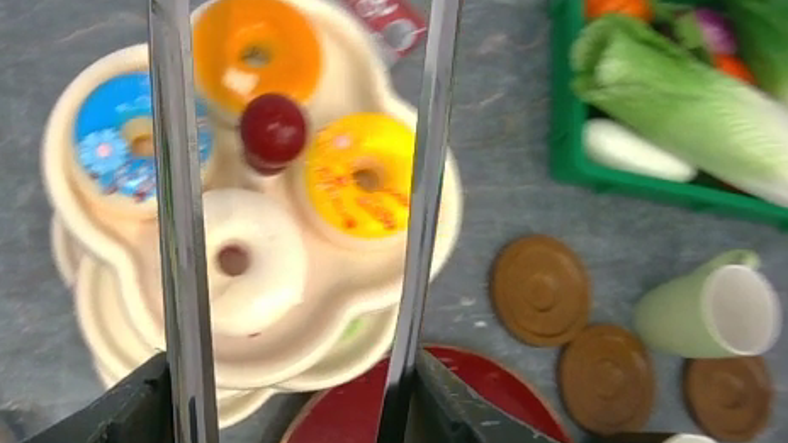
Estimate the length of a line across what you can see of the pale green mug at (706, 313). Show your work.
True size ≈ 7.9 cm
Endpoints: (687, 275), (727, 355)
Apparent size = sqrt((727 - 687)^2 + (355 - 275)^2) = 89 px
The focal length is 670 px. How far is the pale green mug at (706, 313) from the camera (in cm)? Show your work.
Distance = focal length * true size / apparent size = 670 * 7.9 / 89 = 59.5 cm
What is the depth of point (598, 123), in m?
0.650
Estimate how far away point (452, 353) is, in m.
0.590
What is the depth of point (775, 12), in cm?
61.9
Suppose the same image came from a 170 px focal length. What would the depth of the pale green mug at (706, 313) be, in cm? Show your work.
Distance = focal length * true size / apparent size = 170 * 7.9 / 89 = 15.1 cm
